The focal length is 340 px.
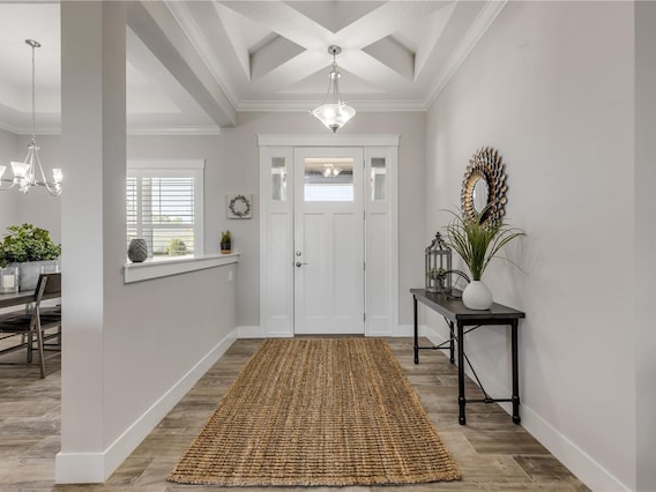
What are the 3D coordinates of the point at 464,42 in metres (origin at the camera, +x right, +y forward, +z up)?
(1.14, 2.84, 1.69)

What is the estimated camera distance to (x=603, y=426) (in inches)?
59.4

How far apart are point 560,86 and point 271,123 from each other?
317cm

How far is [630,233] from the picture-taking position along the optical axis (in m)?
1.38

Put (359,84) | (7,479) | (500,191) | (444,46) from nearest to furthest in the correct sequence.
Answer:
(7,479), (500,191), (444,46), (359,84)

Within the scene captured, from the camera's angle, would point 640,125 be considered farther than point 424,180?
No

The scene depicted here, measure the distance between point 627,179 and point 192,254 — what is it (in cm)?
433

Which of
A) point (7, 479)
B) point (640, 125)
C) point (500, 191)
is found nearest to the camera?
point (640, 125)

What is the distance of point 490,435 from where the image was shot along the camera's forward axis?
2009 mm

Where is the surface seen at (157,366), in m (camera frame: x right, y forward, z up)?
(-1.10, 2.22, -0.78)

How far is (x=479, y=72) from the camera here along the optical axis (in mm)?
2705

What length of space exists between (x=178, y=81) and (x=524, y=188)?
2.87 metres

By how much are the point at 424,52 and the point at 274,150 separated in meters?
1.97

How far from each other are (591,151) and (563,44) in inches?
24.8

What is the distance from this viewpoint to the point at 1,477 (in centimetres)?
169

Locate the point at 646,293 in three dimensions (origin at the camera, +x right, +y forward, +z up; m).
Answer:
(1.27, 1.36, -0.19)

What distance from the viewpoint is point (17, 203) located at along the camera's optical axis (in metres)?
4.65

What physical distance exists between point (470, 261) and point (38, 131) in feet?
18.6

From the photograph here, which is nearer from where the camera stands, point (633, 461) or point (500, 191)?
point (633, 461)

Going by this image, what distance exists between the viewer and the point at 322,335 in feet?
13.9

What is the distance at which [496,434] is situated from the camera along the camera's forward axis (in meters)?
2.02

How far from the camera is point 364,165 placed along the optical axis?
13.9ft
